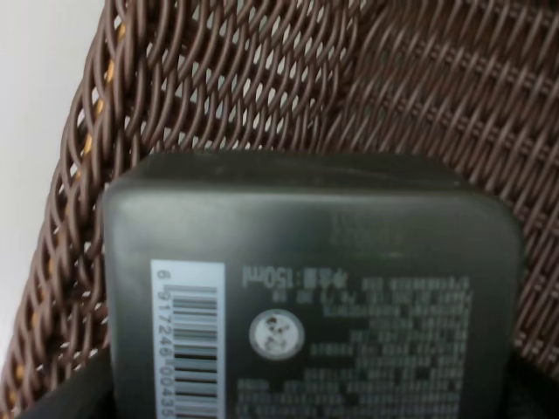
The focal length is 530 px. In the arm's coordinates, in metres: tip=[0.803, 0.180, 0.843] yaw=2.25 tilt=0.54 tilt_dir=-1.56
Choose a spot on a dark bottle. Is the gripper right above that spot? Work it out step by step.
Dark bottle: pixel (306, 298)
Where the gripper would land: (298, 342)
Offset right in the picture ≈ 0.018 m
Offset up in the picture ≈ 0.021 m
Picture right, in the arm's axes = (cos(yaw), sin(yaw)) = (cos(2.25), sin(2.25)) = (-0.628, 0.778)
Picture up, in the arm's axes = (-sin(yaw), cos(yaw)) = (-0.778, -0.628)
Move = offset right * picture right + offset up * picture up = 0.018 * (-0.628, 0.778) + 0.021 * (-0.778, -0.628) = (-0.028, 0.001) m
Goal = tip + move = (0.803, 0.180) + (-0.028, 0.001) = (0.775, 0.181) m
Length of the move = sqrt((-0.028)^2 + 0.001^2) = 0.028 m
Lined up (within 0.02 m)? 0.028 >= 0.02, so no
